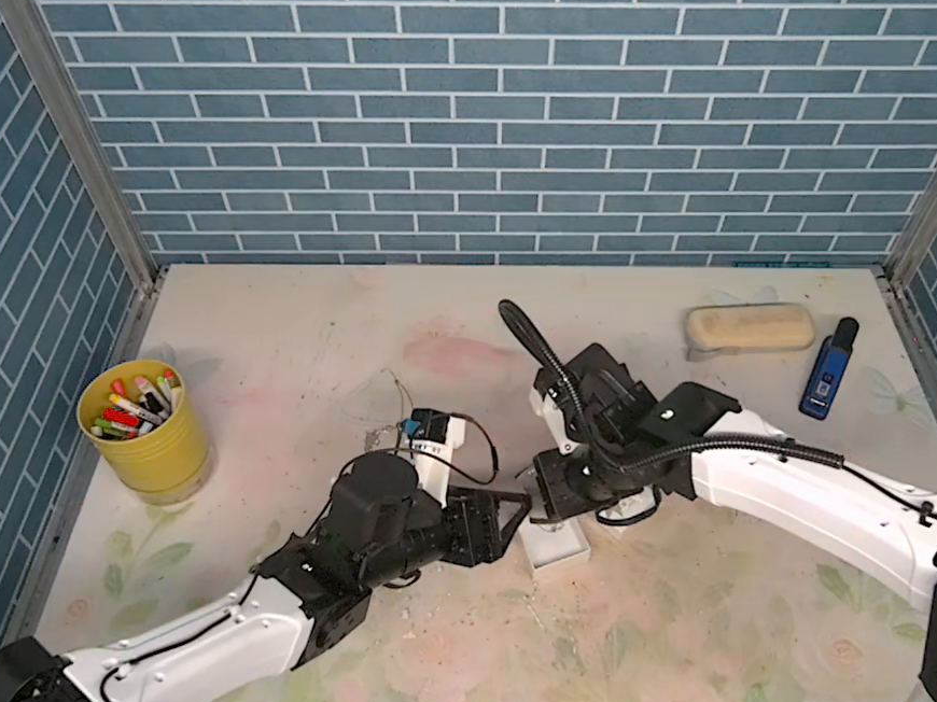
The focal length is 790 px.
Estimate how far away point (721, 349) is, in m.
1.108
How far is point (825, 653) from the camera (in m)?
0.868
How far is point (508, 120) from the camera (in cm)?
106.5
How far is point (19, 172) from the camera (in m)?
0.947
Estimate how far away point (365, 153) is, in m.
1.109
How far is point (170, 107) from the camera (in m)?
1.047
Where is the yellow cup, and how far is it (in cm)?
(168, 463), 90.4 cm
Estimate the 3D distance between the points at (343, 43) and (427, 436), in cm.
53.0
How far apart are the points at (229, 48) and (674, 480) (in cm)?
76.6
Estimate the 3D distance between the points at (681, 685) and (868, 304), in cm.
67.9
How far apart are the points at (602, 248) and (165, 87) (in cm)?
66.5
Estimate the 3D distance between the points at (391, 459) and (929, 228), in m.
0.956
